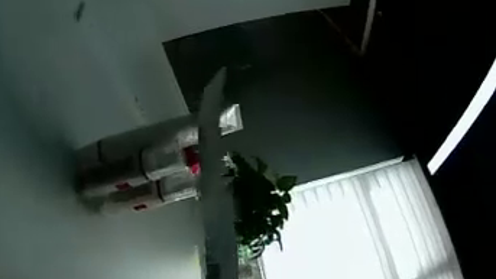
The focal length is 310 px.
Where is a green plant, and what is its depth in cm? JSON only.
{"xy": [262, 195], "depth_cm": 113.1}
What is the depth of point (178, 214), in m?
0.727
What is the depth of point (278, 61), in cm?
328.5
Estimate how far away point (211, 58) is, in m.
3.362
